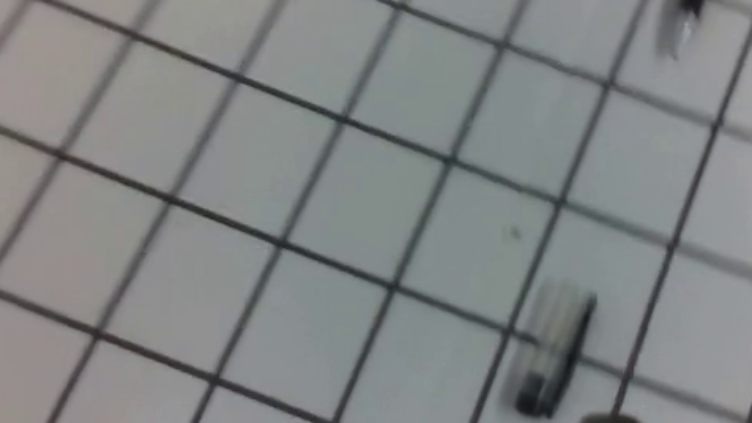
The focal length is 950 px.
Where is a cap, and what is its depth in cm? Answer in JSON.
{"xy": [550, 348], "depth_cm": 32.5}
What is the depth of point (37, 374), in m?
0.33
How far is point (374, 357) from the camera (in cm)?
32.6
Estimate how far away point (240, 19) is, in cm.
37.0
